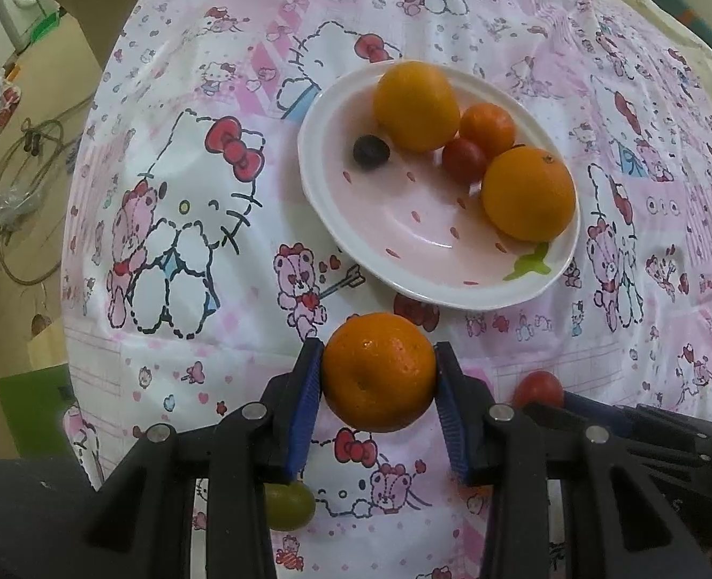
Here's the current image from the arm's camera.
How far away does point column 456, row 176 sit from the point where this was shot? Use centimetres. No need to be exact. Around 20 cm.
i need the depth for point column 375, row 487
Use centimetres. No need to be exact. The camera is 15 cm from point column 375, row 487.
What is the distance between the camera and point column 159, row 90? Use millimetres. Around 184 mm.
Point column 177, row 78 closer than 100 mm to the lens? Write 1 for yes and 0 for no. 0
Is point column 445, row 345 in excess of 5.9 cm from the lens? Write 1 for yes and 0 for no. 1
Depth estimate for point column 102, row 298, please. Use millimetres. 152 mm, roughly.
